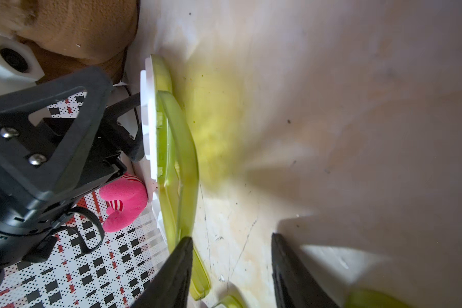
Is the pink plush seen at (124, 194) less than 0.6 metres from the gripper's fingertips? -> Yep
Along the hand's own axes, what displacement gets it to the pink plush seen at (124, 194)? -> 0.199 metres to the left, 0.124 metres down, 0.192 metres forward
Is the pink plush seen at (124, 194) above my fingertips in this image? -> Yep
